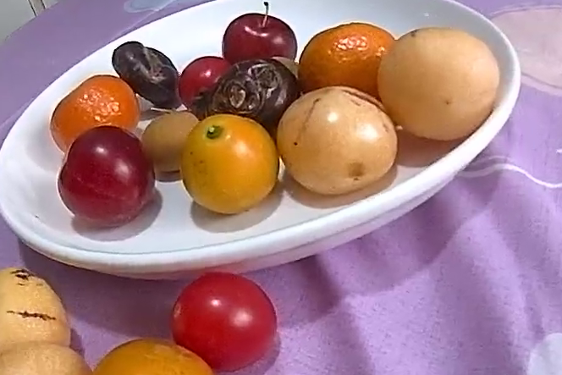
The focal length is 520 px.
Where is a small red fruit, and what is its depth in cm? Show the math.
Location: (104, 175)
Edges: (89, 223), (127, 131)
Size in the image = sqrt((127 - 89)**2 + (223 - 131)**2) = 100 px
Actual size ~ 4.0 cm
Depth = focal length * actual size / size in the image = 520 * 4.0 / 100 = 20.8 cm
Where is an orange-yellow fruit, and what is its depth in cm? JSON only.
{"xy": [339, 57], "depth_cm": 20.4}
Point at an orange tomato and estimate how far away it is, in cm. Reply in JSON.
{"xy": [104, 98], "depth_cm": 23.1}
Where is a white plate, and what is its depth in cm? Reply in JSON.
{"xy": [29, 151], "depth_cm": 24.8}
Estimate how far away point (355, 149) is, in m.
0.181
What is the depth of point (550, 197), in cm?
18.8
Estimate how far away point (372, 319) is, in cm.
16.7
